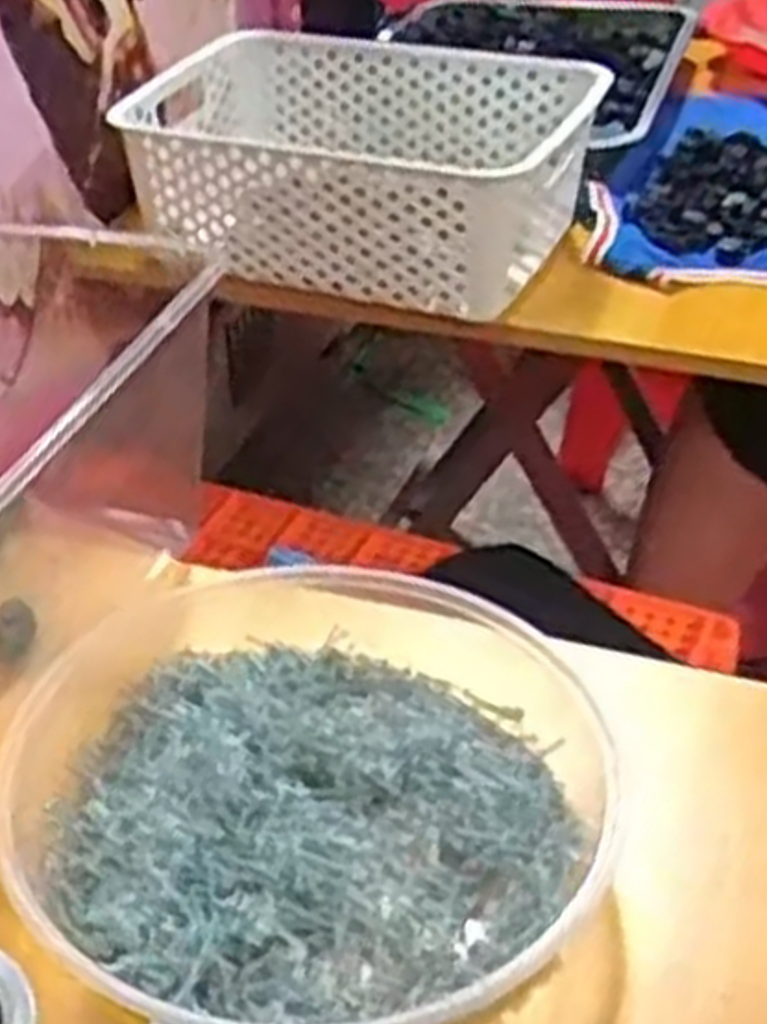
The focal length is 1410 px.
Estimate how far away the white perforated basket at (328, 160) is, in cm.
101.2
